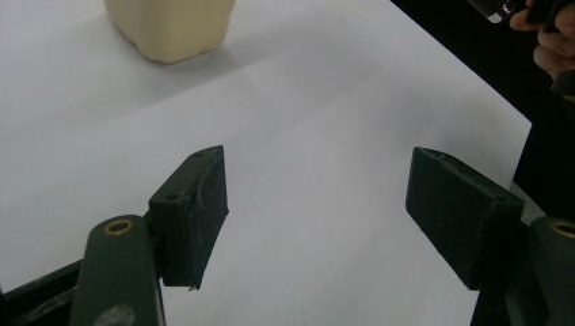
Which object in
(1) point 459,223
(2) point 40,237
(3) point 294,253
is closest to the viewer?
(1) point 459,223

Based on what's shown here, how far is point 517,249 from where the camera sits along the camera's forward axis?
69mm

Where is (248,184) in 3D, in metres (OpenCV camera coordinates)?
(-0.030, 0.016, 0.224)

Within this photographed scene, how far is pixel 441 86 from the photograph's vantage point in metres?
0.407

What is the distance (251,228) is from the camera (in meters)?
0.208

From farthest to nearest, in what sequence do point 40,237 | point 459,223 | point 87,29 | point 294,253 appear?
point 87,29 → point 294,253 → point 40,237 → point 459,223

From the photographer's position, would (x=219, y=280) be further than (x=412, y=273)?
No

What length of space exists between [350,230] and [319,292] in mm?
58

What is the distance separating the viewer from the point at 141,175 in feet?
0.647

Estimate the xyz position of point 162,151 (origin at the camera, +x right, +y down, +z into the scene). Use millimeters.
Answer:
(-90, -8, 211)

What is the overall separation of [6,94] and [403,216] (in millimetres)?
313

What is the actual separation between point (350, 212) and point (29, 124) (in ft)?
0.774

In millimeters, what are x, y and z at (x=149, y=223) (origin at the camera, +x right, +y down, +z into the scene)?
(-34, 15, 72)

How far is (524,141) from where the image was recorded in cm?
41.4

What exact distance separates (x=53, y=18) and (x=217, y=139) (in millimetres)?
162

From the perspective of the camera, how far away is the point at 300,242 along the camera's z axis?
217 mm

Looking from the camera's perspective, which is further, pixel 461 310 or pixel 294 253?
pixel 461 310

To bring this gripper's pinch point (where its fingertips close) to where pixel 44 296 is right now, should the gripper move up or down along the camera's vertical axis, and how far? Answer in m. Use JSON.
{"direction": "down", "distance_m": 0.025}

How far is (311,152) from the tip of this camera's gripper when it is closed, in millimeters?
153

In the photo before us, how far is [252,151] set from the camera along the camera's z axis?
24.1 cm

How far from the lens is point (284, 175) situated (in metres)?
0.240

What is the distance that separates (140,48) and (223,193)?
19.6 cm

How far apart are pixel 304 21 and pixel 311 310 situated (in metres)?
0.324

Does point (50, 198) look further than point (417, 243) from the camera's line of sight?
No

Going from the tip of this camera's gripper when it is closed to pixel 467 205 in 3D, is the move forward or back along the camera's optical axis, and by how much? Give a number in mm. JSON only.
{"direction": "back", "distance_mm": 36}

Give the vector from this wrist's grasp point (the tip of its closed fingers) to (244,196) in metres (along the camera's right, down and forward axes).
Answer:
(-0.042, 0.023, 0.107)

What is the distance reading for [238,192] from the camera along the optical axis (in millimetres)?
218
